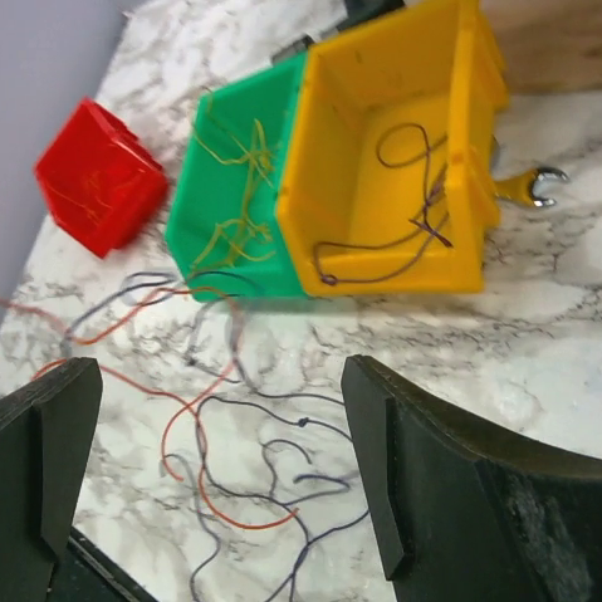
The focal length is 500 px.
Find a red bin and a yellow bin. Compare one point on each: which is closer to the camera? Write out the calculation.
Red bin: pixel (102, 182), depth ≈ 64.4 cm
Yellow bin: pixel (381, 214), depth ≈ 36.6 cm
Comparison: 36.6 < 64.4
Closer: yellow bin
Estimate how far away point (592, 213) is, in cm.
29.2
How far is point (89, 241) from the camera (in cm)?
55.2
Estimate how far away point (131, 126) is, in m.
0.676
